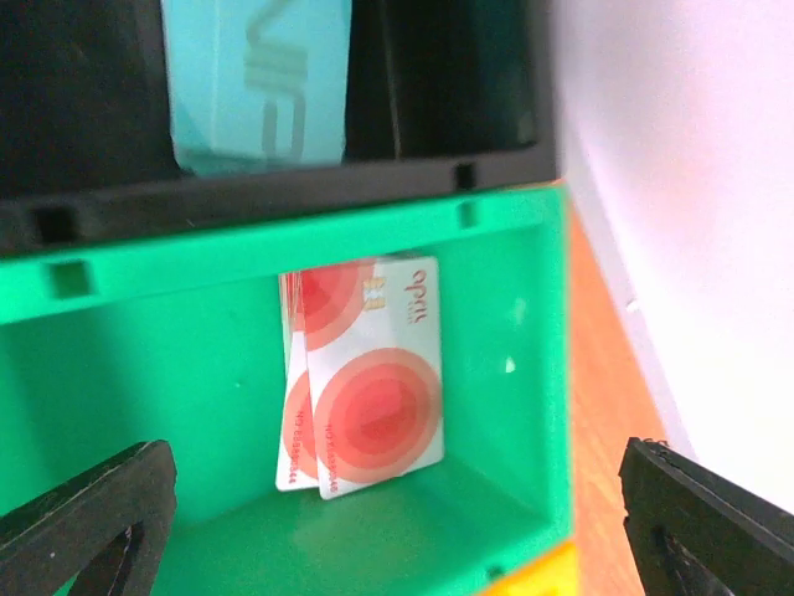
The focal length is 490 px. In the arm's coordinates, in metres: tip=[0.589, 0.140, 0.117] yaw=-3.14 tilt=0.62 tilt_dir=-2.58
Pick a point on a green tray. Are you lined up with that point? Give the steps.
Green tray: at (149, 373)
Where the gripper would land if lowered vertically: (257, 353)
Error right in the image: about -0.036 m
Error up in the image: about -0.002 m
Image right, in the arm's axes = (cos(yaw), sin(yaw)) = (cos(-3.14), sin(-3.14)) = (-1.000, -0.002)
Image up, in the arm's axes = (-sin(yaw), cos(yaw)) = (0.002, -1.000)
Move = error right * image right + error up * image up = -0.036 * (-1.000, -0.002) + (-0.002) * (0.002, -1.000) = (0.036, 0.002) m
Target = tip + move = (0.589, 0.140) + (0.036, 0.002) = (0.625, 0.142) m
Length of the move = sqrt(0.036^2 + 0.002^2) = 0.036 m
Lined up (within 0.02 m)? 0.036 >= 0.02, so no
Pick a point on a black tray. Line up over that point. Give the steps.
Black tray: at (75, 112)
Where the gripper would land if lowered vertically: (257, 353)
Error right in the image: about -0.052 m
Error up in the image: about 0.080 m
Image right, in the arm's axes = (cos(yaw), sin(yaw)) = (cos(-3.14), sin(-3.14)) = (-1.000, -0.002)
Image up, in the arm's axes = (-sin(yaw), cos(yaw)) = (0.002, -1.000)
Move = error right * image right + error up * image up = -0.052 * (-1.000, -0.002) + 0.080 * (0.002, -1.000) = (0.052, -0.080) m
Target = tip + move = (0.589, 0.140) + (0.052, -0.080) = (0.641, 0.060) m
Length of the move = sqrt(0.052^2 + (-0.080)^2) = 0.095 m
Already lined up (within 0.02 m)? 0.095 >= 0.02, so no
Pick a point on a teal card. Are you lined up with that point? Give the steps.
Teal card: at (254, 87)
Where the gripper would land if lowered vertically: (257, 353)
Error right in the image: about -0.003 m
Error up in the image: about 0.089 m
Image right, in the arm's axes = (cos(yaw), sin(yaw)) = (cos(-3.14), sin(-3.14)) = (-1.000, -0.002)
Image up, in the arm's axes = (-sin(yaw), cos(yaw)) = (0.002, -1.000)
Move = error right * image right + error up * image up = -0.003 * (-1.000, -0.002) + 0.089 * (0.002, -1.000) = (0.003, -0.089) m
Target = tip + move = (0.589, 0.140) + (0.003, -0.089) = (0.592, 0.051) m
Length of the move = sqrt(0.003^2 + (-0.089)^2) = 0.089 m
Lined up (within 0.02 m)? 0.089 >= 0.02, so no
